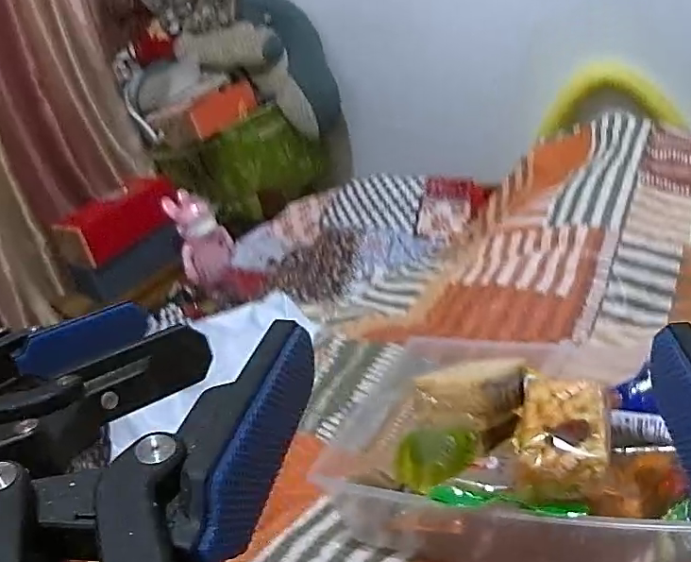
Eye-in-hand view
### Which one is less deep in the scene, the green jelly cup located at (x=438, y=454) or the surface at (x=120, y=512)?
The closer one is the surface at (x=120, y=512).

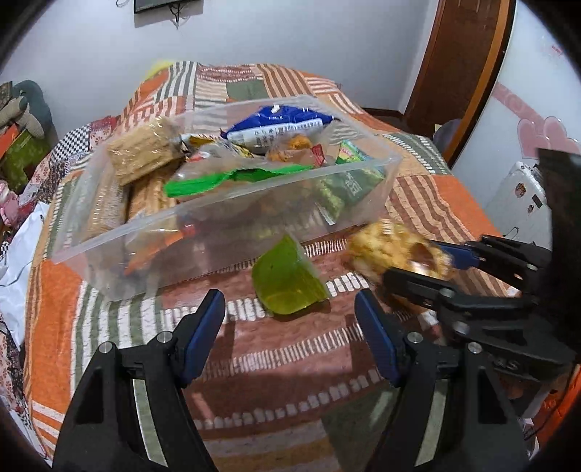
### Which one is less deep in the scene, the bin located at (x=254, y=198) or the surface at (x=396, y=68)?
The closer one is the bin located at (x=254, y=198).

